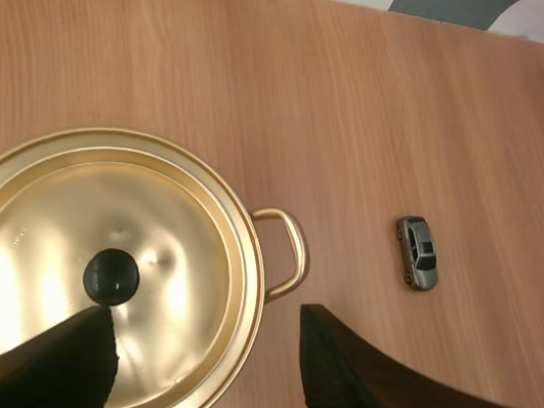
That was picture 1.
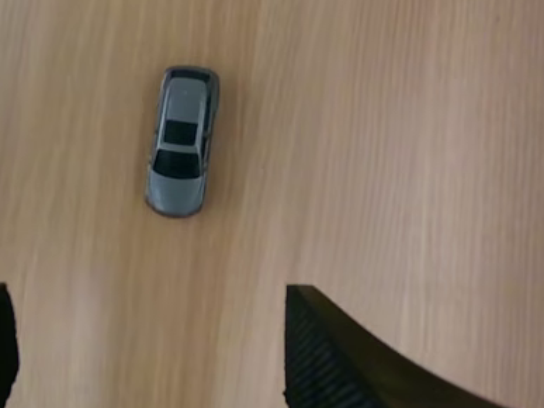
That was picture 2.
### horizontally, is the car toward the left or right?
left

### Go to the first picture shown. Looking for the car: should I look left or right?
right

